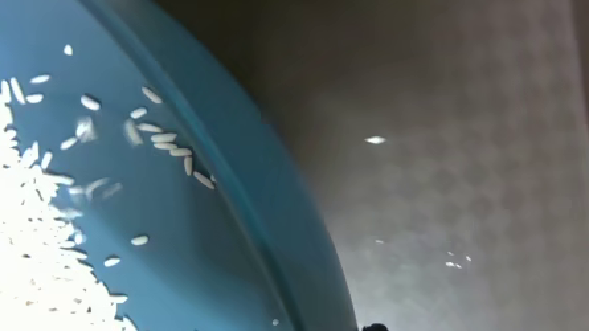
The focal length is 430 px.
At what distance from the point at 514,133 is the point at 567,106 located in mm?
32

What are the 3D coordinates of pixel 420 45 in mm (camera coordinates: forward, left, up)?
(217, -64, 61)

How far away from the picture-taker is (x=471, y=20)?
0.215 m

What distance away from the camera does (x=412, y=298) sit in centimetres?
22.3

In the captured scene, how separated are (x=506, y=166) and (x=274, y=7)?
14.4 centimetres

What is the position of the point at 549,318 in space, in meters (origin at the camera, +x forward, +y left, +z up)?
(0.219, -0.142, -0.085)

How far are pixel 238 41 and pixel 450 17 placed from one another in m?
0.107

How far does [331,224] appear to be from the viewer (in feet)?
0.734

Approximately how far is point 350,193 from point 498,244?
8.6cm

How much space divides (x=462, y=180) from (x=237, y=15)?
0.142 m

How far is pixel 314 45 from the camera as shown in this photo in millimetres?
220

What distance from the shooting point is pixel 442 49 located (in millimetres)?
216

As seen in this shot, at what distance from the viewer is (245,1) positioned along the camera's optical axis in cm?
22.1

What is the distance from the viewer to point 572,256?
0.711 ft

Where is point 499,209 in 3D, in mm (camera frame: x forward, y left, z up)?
(218, -110, -24)

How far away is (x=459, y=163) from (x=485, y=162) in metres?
0.014

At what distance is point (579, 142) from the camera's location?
21.4 centimetres

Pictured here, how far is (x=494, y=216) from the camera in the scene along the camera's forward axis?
218 mm
